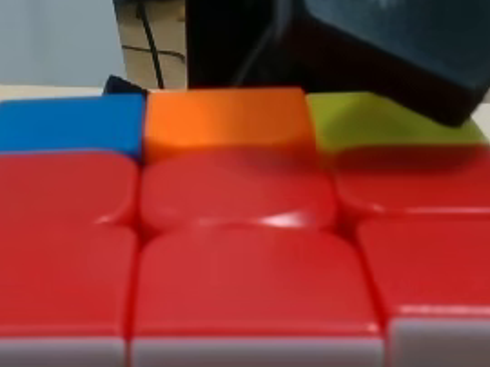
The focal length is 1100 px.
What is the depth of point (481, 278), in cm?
8.5
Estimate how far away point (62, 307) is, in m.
0.08
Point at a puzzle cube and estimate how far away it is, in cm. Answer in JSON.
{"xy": [218, 186], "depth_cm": 10.1}
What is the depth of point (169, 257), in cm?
8.9
